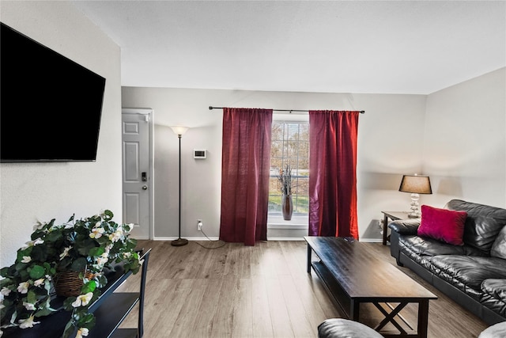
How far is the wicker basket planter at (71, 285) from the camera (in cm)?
125.0
